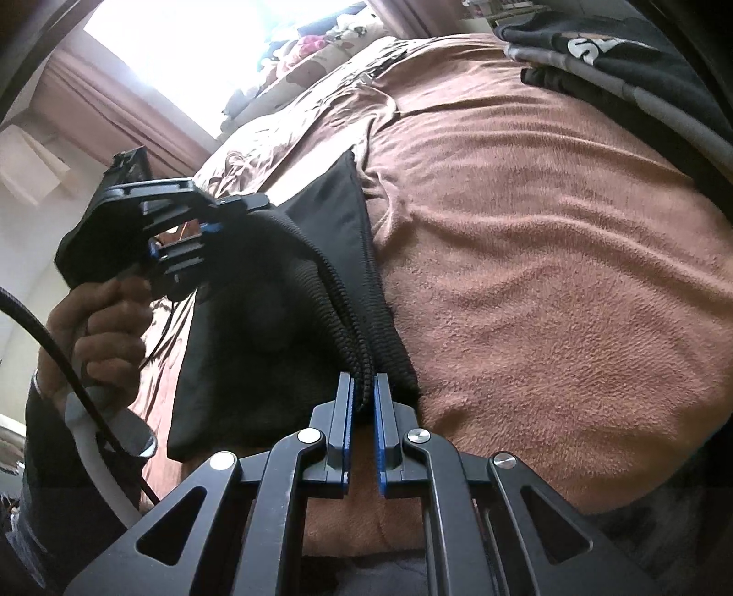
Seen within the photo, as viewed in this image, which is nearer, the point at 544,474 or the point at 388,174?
the point at 544,474

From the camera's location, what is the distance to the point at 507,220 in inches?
7.25

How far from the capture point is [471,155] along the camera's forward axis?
0.763ft

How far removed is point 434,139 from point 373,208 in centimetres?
11.0

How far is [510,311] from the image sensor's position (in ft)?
0.514

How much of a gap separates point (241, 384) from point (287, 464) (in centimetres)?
17.0

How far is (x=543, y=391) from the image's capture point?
12.4 cm

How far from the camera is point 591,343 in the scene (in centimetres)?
11.8

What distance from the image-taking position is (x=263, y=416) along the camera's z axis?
0.200m

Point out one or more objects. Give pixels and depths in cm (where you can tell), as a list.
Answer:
- ribbed hem [339,321]: 17.2 cm
- bright window [206,51]
- black garment [257,330]: 22.0 cm

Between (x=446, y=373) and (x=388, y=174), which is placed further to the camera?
(x=388, y=174)

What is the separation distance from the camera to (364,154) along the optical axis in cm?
36.4

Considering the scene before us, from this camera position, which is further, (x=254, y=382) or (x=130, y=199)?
(x=254, y=382)

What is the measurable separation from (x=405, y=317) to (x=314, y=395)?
0.266 feet

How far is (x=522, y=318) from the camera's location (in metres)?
0.150

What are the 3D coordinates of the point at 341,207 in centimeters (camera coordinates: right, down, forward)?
(-2.0, -10.2, 28.9)

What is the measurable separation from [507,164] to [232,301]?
256mm

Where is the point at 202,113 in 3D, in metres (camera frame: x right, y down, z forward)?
(-1.080, -1.314, 1.455)
